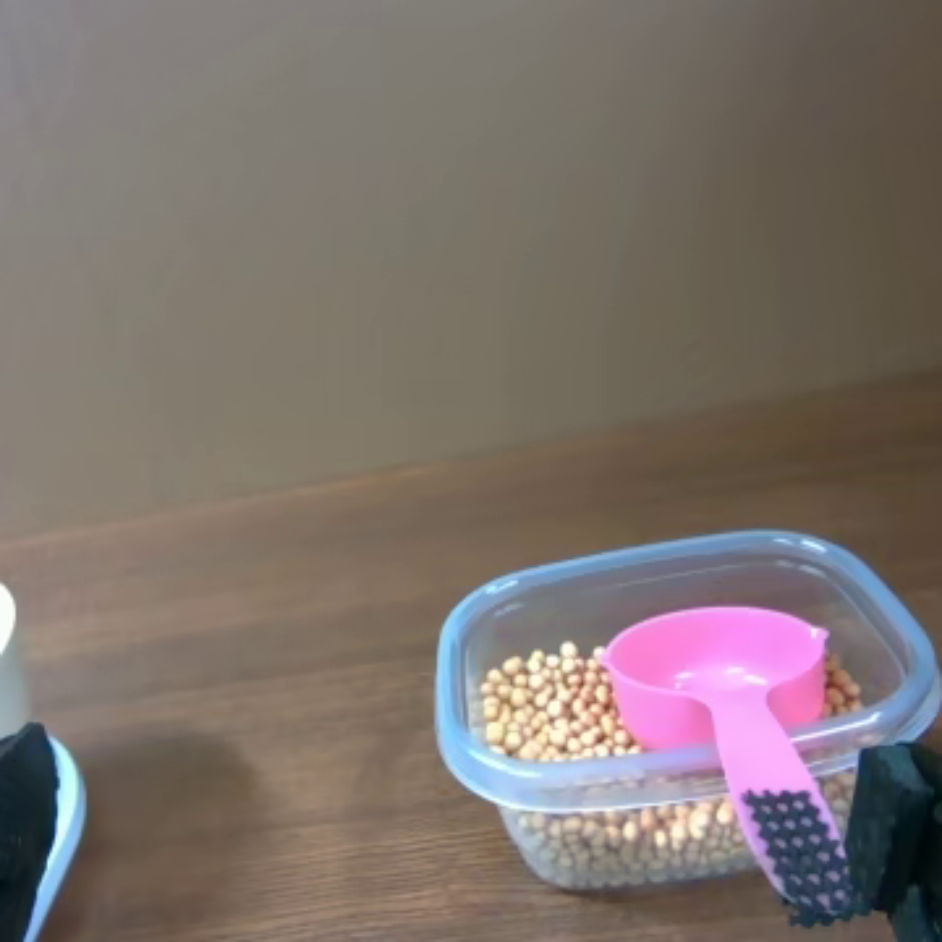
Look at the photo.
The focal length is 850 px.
Operator: How far do I shift left or right to line up with the pink plastic scoop at x=718, y=668?
Robot: Right by 93 millimetres
